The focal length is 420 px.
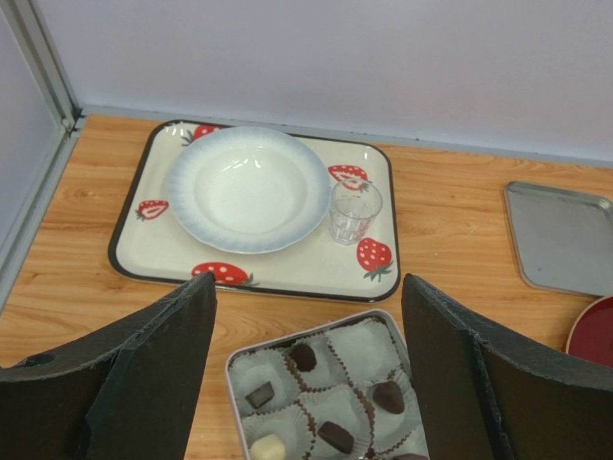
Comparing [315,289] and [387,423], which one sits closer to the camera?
[387,423]

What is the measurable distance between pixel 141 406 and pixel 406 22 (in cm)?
57.7

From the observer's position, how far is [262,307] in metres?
0.49

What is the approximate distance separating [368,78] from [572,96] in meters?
0.32

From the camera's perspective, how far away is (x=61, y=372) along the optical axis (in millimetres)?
64

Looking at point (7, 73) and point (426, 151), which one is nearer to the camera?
point (7, 73)

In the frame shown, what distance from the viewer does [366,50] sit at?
22.64 inches

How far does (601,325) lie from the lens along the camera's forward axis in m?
0.53

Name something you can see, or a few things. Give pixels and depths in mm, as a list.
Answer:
- tin (229,379): 398 mm

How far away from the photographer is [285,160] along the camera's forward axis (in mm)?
582

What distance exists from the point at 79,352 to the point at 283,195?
0.49 m

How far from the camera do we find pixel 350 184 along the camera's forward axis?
0.60 m

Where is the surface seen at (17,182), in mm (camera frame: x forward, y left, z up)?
(553, 386, 64)

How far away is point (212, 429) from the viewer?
0.41 m

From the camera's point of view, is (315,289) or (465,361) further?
(315,289)

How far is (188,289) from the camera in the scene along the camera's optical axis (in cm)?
12.4

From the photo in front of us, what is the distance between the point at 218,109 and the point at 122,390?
2.080ft

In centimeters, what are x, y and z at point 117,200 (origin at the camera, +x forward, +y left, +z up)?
(54.9, 24.9, 3.9)
